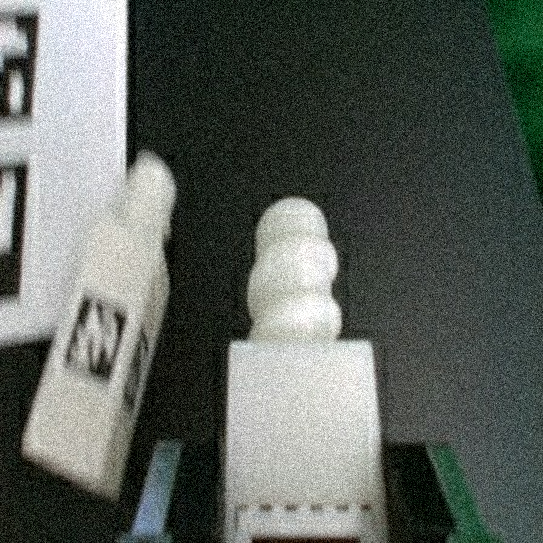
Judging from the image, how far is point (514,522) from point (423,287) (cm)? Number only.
7.8

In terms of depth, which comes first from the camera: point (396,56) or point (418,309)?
point (418,309)

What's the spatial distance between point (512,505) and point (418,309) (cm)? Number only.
7.0

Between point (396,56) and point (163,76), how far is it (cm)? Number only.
14.7

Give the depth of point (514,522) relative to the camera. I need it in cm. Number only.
19.0

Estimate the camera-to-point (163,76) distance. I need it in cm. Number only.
22.5

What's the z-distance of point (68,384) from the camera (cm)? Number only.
14.9

